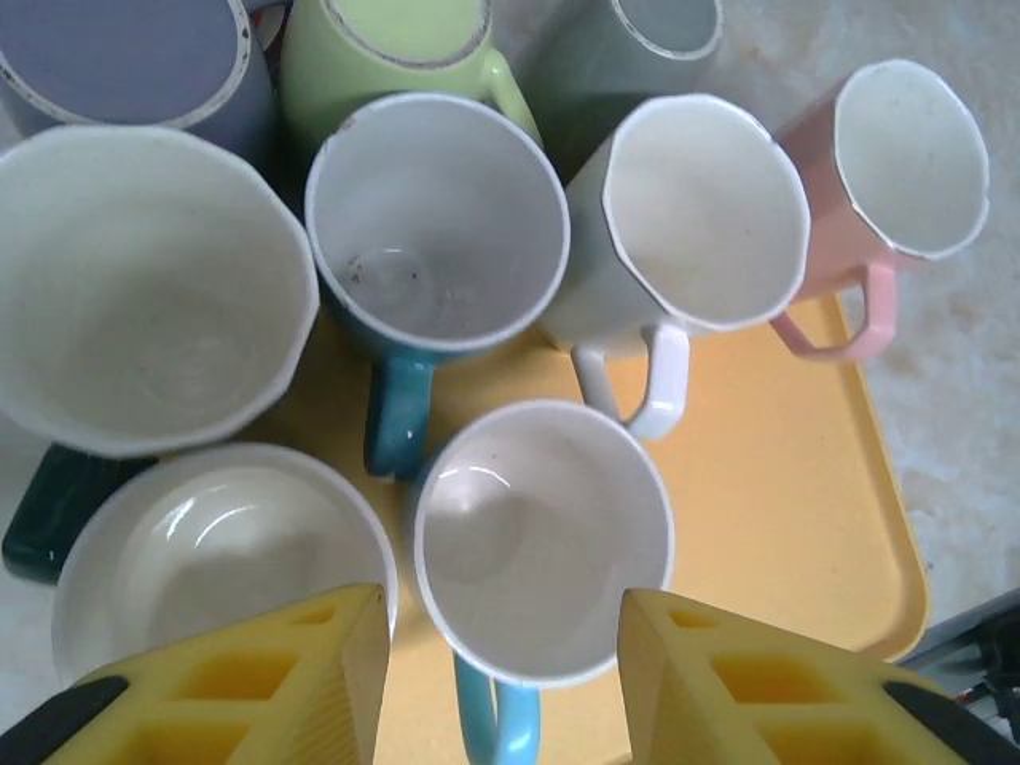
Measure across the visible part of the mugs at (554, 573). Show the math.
Real size ≈ 7.7 cm
Endpoints: (428, 611), (673, 539)
Size in the image = √((673 - 428)² + (611 - 539)²) = 255 px
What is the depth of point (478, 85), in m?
0.218
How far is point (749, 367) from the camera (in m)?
0.339
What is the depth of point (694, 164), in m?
0.239
